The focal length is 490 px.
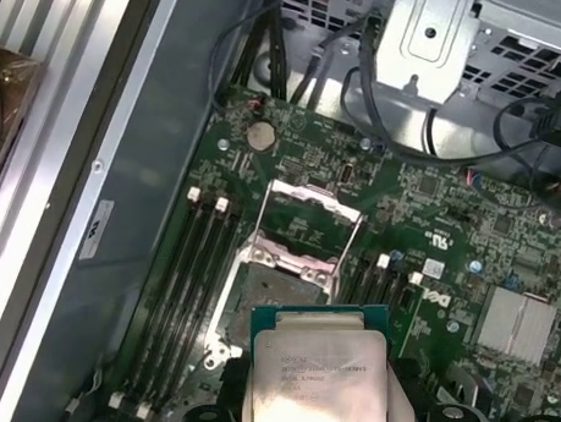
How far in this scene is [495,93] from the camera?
348 mm

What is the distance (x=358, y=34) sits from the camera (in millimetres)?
336

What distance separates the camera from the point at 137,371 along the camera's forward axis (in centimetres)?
34.1

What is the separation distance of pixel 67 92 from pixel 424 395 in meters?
0.351

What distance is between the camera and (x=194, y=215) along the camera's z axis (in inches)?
13.47

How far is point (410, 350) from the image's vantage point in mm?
335

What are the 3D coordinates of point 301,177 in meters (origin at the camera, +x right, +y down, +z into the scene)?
(0.015, -0.024, 0.343)

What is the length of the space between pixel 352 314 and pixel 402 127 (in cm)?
22.4

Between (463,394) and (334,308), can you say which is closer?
(334,308)

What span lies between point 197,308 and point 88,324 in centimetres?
8.0

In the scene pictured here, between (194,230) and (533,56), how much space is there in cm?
24.3

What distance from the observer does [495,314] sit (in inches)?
12.74

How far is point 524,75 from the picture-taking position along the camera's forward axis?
305 millimetres

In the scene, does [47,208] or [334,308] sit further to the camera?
[47,208]

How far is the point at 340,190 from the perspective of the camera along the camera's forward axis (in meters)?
0.341

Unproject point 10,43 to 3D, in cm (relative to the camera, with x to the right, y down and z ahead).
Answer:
(-21.3, -13.2, 37.9)

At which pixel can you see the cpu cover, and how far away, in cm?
(290, 255), 33.1 cm

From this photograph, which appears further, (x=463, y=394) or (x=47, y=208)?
(x=463, y=394)
